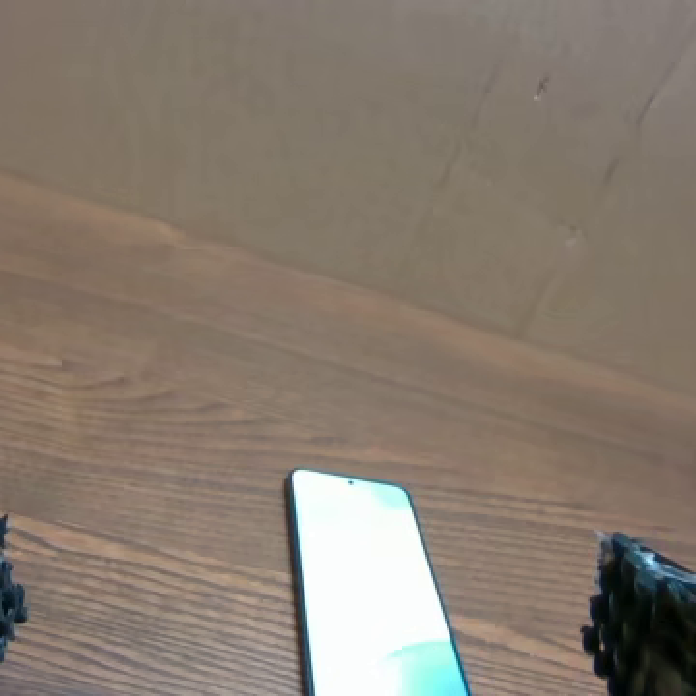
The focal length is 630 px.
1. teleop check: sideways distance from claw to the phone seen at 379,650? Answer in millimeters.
Should be 31 mm right.
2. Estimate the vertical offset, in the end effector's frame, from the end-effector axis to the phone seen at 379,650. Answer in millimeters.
Shift 172 mm down.
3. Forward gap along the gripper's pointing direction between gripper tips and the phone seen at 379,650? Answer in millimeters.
Approximately 121 mm.
